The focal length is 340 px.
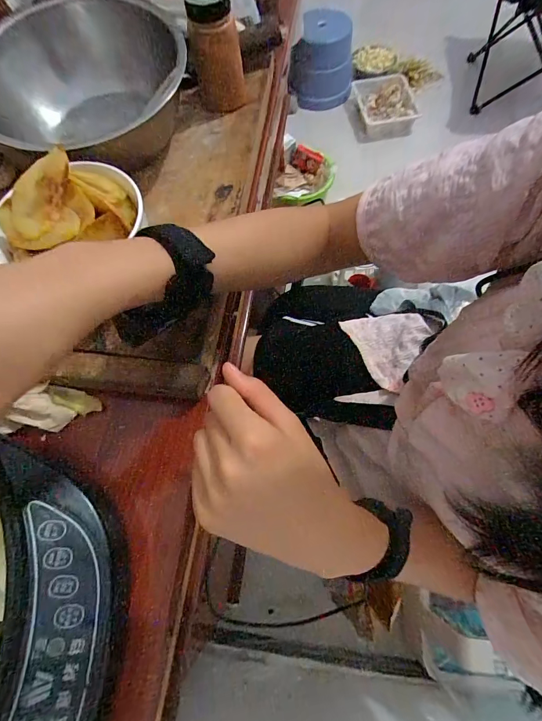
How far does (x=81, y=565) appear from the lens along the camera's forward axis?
241 millimetres

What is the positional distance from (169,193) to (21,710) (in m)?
0.432

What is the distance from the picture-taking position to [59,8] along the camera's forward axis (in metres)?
0.367

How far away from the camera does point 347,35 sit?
4.847ft

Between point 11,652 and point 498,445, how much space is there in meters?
0.340

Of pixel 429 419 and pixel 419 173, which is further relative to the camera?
pixel 429 419

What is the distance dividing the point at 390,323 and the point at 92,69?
0.496 m

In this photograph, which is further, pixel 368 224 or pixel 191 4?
pixel 191 4

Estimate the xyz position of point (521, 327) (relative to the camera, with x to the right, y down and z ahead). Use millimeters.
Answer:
(153, -20, 207)

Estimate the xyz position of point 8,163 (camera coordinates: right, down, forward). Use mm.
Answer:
(-278, -209, 374)

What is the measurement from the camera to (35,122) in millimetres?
398

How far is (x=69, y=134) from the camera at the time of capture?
425 millimetres

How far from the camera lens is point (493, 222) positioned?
0.750 feet

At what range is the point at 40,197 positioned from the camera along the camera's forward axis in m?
0.267

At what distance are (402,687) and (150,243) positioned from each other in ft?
3.144

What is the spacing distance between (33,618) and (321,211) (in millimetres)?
366

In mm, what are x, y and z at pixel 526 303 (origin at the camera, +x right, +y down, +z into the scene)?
(151, -33, 201)

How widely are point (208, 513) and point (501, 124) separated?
1911 mm

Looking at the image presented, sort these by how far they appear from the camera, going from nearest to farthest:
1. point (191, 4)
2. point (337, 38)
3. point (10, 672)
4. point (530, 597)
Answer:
1. point (530, 597)
2. point (10, 672)
3. point (191, 4)
4. point (337, 38)

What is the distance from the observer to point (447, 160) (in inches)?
9.65

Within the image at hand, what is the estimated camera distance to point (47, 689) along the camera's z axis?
211 millimetres

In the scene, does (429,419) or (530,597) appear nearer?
(530,597)

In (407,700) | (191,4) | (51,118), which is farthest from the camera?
(407,700)
